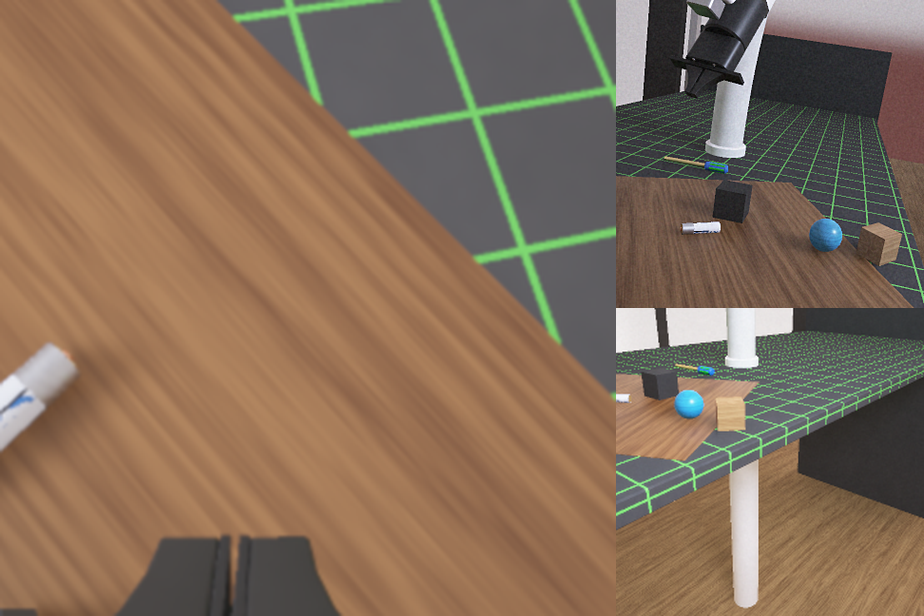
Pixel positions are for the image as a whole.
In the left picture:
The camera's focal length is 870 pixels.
[INFO] point column 337, row 89 depth (m): 0.322
[INFO] distance camera to point column 66, row 86 (m): 0.311
[INFO] distance from camera to point column 416, row 119 (m): 0.321
